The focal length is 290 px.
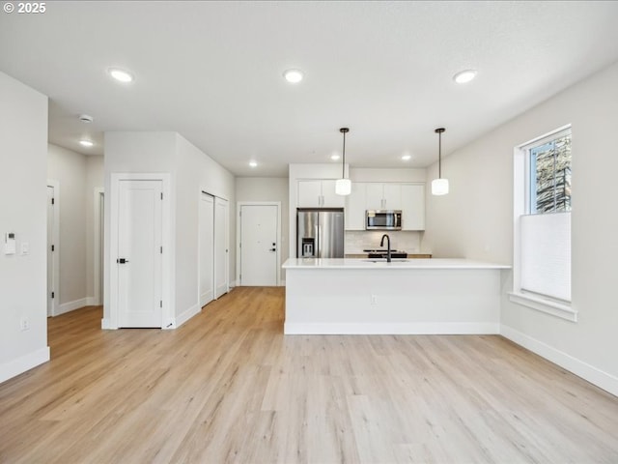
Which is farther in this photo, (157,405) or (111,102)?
(111,102)

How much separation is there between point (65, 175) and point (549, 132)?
6557 millimetres

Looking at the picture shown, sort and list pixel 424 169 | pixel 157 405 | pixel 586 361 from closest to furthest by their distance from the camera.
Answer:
pixel 157 405, pixel 586 361, pixel 424 169

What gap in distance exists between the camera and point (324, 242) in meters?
5.61

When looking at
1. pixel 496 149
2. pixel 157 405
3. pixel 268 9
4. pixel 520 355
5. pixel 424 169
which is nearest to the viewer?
pixel 268 9

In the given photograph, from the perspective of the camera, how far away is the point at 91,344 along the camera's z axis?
3.32m

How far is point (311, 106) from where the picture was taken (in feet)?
10.2

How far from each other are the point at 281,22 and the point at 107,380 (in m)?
3.08

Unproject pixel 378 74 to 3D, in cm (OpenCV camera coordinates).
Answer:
(58, -132, 248)

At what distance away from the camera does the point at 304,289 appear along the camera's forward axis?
3688 millimetres

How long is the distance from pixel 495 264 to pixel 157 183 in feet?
14.6

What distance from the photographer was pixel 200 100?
9.76ft

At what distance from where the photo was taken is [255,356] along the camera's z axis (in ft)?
9.88

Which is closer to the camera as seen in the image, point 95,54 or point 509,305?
point 95,54

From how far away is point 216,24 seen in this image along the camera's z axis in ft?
6.20

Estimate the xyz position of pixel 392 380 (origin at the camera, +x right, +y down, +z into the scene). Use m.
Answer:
(0.71, 1.26, 2.50)

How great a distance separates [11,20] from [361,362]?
3.69 m

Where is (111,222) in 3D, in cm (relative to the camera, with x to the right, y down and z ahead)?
(-260, -12, 387)

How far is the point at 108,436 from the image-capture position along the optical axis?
5.91 ft

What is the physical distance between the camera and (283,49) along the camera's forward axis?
214 cm

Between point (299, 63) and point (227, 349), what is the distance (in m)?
2.86

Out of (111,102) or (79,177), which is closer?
(111,102)

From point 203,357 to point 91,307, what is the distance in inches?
130
